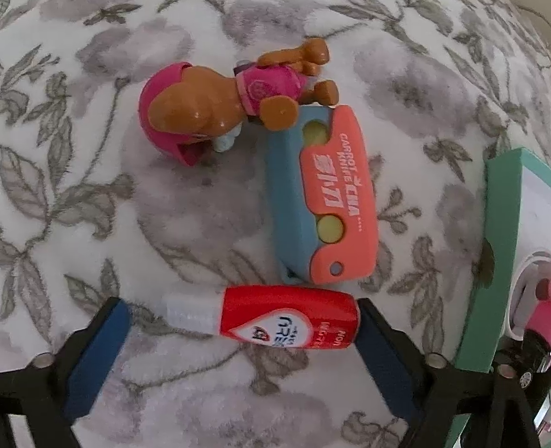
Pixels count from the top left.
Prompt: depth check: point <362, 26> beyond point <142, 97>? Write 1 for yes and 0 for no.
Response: 1

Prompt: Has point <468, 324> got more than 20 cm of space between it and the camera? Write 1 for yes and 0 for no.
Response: 0

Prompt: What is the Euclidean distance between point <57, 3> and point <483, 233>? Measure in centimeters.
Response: 30.4 cm

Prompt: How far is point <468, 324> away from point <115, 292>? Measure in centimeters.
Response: 18.7 cm

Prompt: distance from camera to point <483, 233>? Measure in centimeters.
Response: 14.2 cm

